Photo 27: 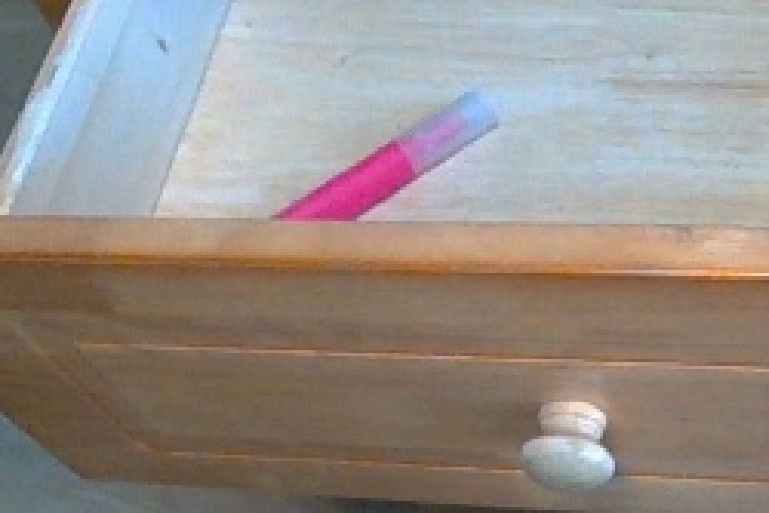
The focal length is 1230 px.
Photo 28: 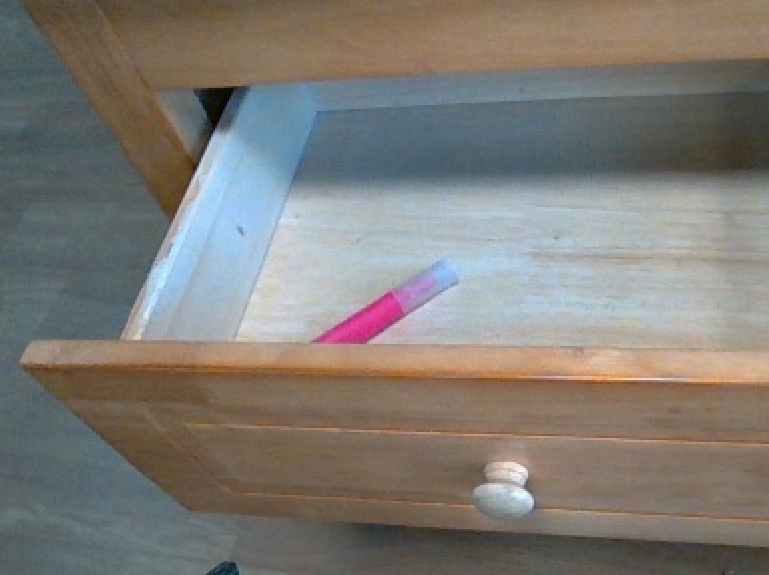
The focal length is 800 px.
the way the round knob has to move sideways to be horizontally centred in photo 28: left.
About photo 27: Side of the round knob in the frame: right.
